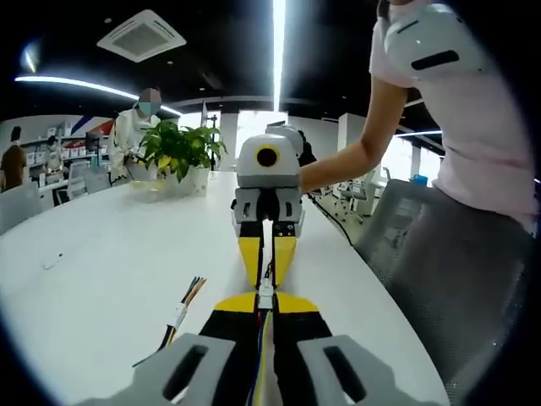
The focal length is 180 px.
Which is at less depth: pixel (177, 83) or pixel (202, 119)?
pixel (202, 119)

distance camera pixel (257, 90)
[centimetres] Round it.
375 cm

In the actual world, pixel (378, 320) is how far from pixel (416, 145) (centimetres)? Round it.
669 cm

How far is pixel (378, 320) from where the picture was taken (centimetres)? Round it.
15 cm

